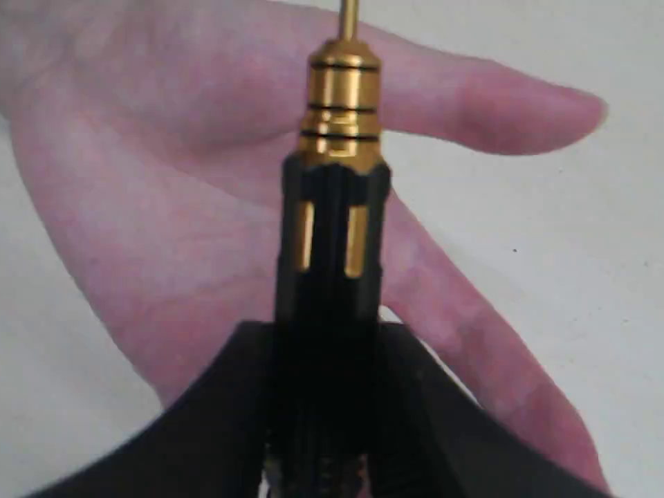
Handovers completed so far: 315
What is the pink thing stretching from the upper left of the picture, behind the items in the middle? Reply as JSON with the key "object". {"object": "human hand"}
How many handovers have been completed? 315 handovers
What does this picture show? It shows a black and gold screwdriver-like tool held over an open hand on a pale background.
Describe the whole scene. A black and gold tool with a thin metal shaft points toward the top of the picture, in front of an open human hand. The hand lies palm up over a plain, pale surface. Dark, blurry shapes, probably the gripper's jaws, are at the bottom.
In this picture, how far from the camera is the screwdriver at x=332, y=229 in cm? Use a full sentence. In this image, the depth of the screwdriver at x=332, y=229 is roughly 10.2 centimetres.
